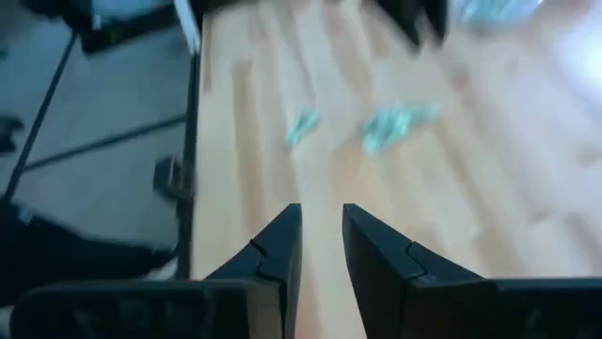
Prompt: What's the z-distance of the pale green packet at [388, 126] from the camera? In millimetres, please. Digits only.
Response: 384

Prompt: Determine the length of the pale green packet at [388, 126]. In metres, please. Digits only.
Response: 0.092

